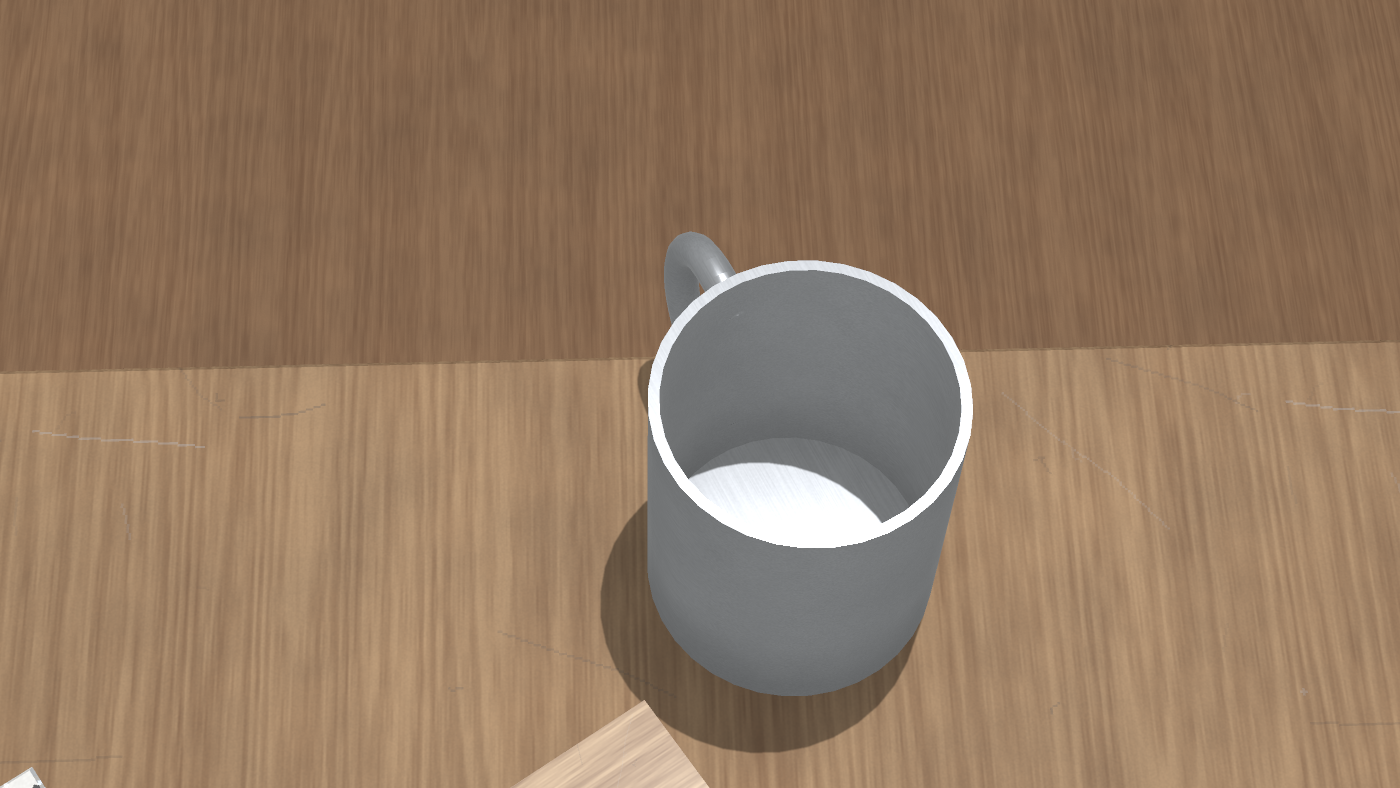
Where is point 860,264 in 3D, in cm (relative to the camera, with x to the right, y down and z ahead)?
(10.9, -8.8, 172.1)

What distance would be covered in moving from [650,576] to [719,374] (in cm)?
6.6

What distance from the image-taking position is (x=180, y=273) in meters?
1.707

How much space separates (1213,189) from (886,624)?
112.1 centimetres

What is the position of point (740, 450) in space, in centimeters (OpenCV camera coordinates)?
(1.2, 1.7, 75.6)

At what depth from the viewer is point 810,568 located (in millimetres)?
645

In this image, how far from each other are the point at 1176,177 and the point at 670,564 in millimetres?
1139

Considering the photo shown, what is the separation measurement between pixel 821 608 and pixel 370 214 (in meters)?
1.110

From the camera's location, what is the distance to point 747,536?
63.5 cm

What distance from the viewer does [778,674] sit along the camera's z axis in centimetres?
71.0

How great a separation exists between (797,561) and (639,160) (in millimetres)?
1137

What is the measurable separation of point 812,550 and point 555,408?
154 millimetres

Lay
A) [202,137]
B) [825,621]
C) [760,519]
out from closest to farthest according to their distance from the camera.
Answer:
[825,621]
[760,519]
[202,137]

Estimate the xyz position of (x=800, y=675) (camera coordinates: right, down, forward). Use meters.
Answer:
(0.028, 0.079, 0.710)

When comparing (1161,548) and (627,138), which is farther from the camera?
(627,138)

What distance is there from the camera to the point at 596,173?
1751 millimetres

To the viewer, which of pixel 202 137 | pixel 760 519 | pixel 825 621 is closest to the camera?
pixel 825 621

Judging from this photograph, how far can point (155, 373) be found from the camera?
76.9 cm

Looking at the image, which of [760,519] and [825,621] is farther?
[760,519]

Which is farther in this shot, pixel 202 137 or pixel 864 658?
pixel 202 137

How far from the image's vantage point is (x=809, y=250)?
172.5cm

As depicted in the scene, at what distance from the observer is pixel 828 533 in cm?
74.4

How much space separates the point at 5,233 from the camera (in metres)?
1.719
